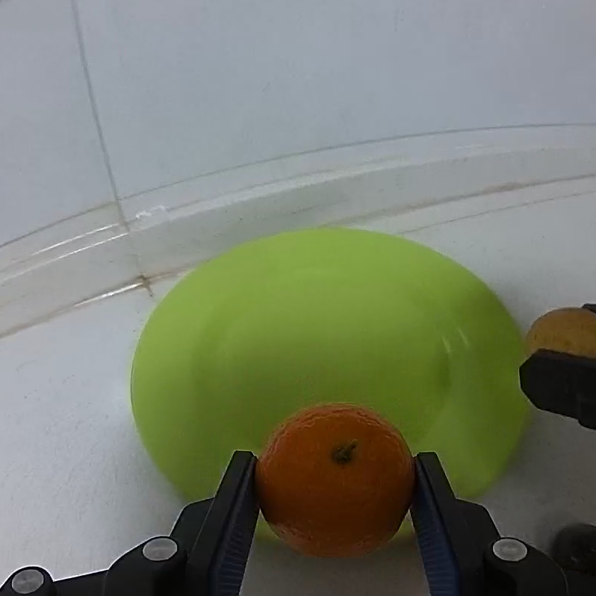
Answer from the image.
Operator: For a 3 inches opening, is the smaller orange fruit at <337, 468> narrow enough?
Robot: yes
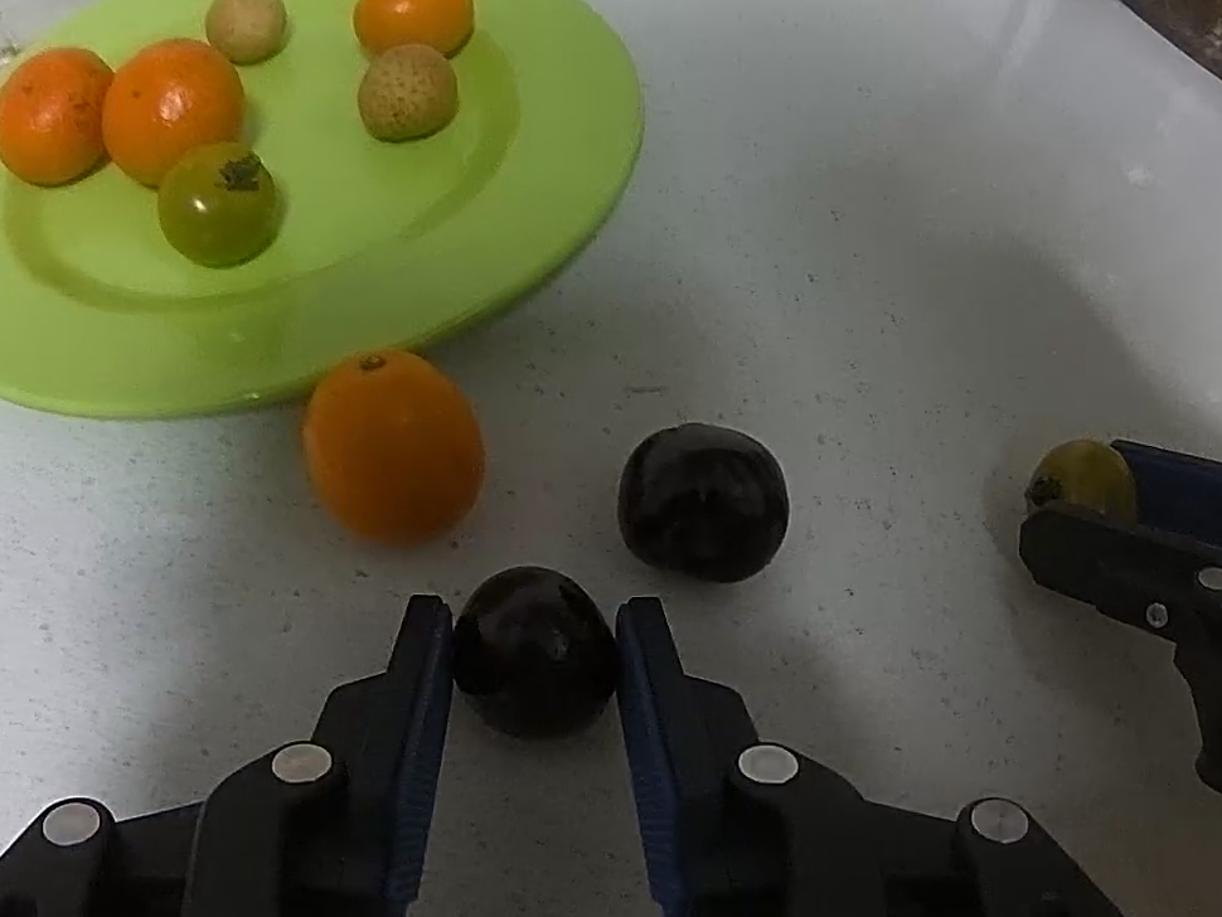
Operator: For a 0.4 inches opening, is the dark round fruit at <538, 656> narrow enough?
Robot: no
